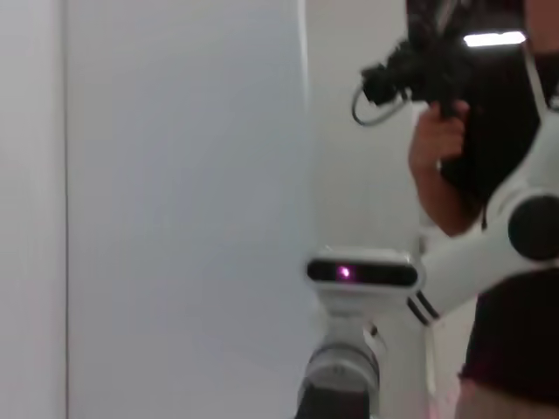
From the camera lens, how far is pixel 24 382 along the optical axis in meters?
0.68

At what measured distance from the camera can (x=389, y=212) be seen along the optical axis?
149.4 centimetres

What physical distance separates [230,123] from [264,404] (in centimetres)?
41.6

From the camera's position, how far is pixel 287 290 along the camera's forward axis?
773 mm

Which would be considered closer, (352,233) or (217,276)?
(217,276)

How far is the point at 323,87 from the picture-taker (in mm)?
1506

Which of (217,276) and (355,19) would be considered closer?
(217,276)

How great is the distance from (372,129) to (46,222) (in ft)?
3.26

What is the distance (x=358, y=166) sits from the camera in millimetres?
1497

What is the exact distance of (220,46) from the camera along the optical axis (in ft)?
2.59

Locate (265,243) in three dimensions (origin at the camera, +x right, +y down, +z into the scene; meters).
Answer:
(-0.011, 0.046, 0.777)

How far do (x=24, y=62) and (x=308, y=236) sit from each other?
455mm

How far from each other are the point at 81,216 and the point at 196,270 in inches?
7.53

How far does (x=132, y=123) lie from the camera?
0.80 metres

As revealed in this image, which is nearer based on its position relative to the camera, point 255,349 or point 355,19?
point 255,349

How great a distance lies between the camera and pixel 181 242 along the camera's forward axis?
79.5 centimetres

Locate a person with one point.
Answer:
(490, 175)

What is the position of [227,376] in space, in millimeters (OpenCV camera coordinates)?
(-68, 244, 790)
